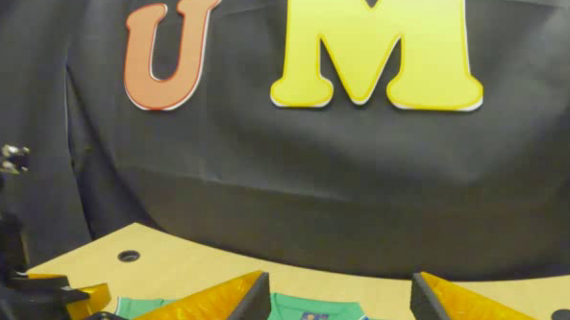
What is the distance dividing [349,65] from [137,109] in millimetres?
512

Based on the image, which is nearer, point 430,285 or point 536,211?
point 430,285

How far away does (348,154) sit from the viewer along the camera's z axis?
1.589 ft

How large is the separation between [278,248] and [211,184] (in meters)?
0.192

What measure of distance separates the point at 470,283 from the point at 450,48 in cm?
46.1

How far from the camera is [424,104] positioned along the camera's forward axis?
42.3 centimetres

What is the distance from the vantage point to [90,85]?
2.366ft

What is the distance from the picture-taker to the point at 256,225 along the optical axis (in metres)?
0.592

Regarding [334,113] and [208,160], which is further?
[208,160]

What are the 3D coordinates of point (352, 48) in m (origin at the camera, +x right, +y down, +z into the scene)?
(0.103, -0.203, 0.457)

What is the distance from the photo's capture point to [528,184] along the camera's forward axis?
0.371m

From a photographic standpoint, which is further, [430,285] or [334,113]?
[334,113]

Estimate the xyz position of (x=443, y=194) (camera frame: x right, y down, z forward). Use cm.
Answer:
(24.3, 6.5, 43.3)

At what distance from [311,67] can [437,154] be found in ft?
0.851

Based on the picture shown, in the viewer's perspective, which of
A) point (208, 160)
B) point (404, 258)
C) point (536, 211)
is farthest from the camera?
point (208, 160)

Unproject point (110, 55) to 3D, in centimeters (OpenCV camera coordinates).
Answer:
(-49.0, -30.0, 69.5)

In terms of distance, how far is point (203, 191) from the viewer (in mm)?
629

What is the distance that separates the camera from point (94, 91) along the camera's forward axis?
720mm

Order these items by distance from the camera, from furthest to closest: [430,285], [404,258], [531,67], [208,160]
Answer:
[208,160] → [404,258] → [531,67] → [430,285]

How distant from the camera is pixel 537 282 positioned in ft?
1.247

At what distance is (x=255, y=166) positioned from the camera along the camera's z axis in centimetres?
56.4

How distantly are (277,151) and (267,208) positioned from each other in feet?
0.403

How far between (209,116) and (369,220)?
1.227 feet
